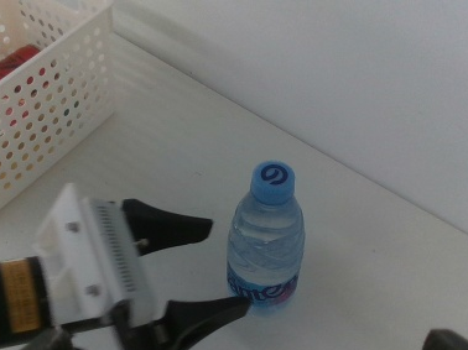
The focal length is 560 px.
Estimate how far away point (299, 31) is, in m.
0.573
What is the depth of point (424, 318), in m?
0.532
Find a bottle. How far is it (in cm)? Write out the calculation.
Position in the image: (268, 228)
Edges: (229, 237), (303, 237)
Size in the image = 303 − 229 = 74 px
True size ≈ 5.8 cm
Distance = focal length × true size ÷ size in the image = 560 × 5.8 ÷ 74 = 43.9 cm
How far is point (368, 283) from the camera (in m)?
0.554
